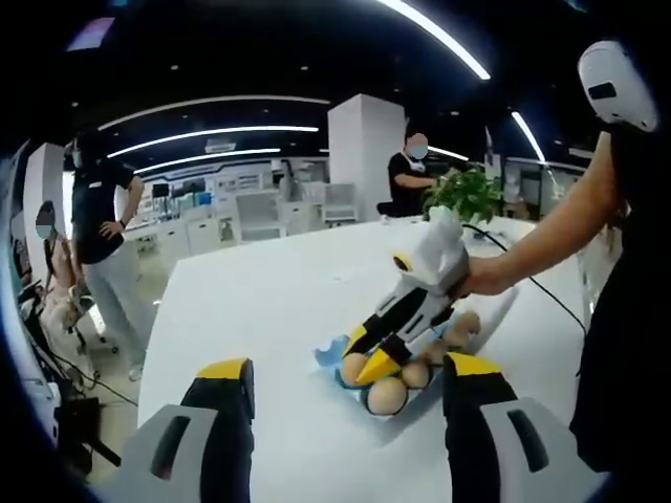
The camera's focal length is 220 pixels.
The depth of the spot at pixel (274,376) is 27 cm.
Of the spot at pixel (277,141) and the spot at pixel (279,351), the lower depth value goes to the spot at pixel (279,351).
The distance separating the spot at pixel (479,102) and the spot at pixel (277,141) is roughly 495 cm.
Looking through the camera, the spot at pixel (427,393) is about 23 cm away.
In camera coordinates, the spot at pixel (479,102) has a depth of 277 cm.
